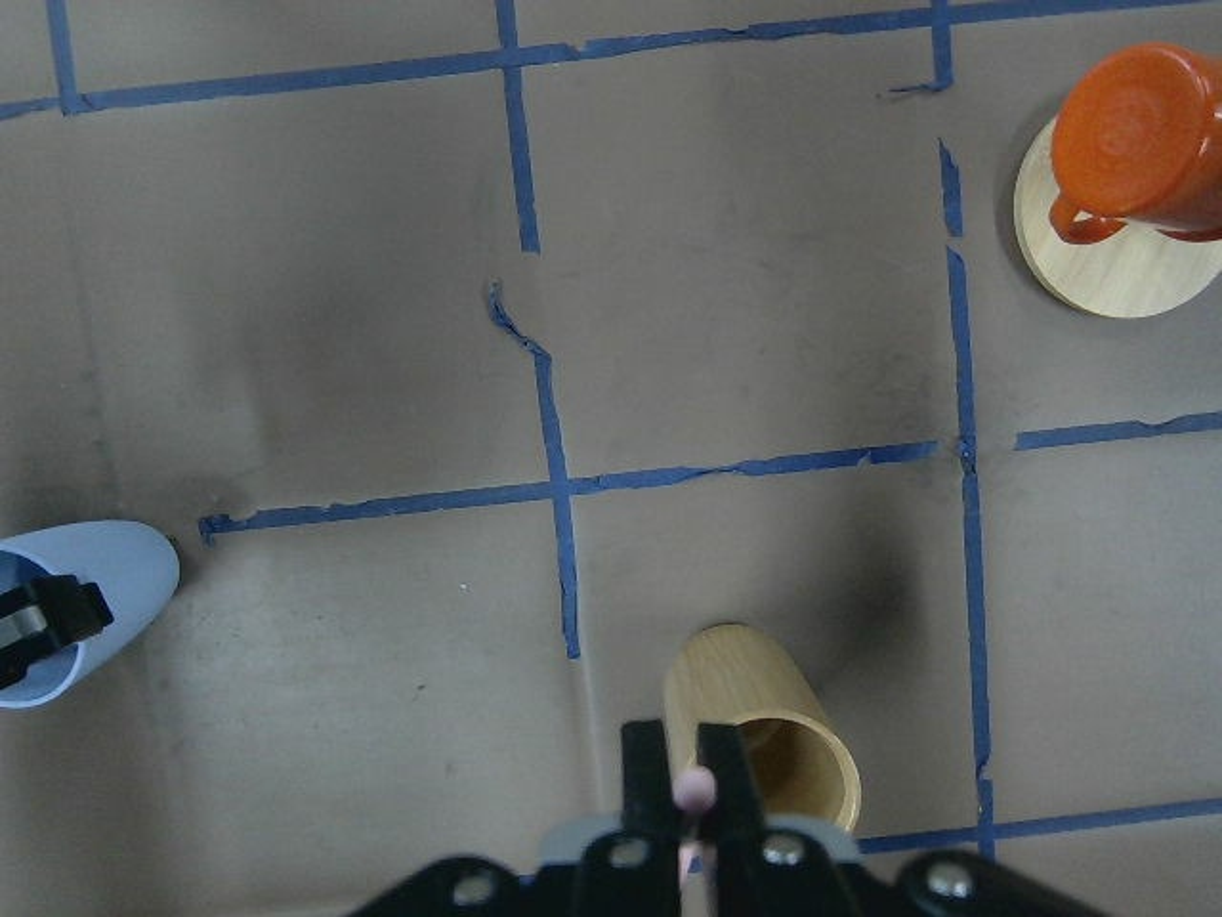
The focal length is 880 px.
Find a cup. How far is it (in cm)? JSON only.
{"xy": [1138, 125], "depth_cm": 33.8}
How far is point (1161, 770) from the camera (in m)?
0.53
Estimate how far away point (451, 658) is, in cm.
51.7
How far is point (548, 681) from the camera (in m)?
0.52
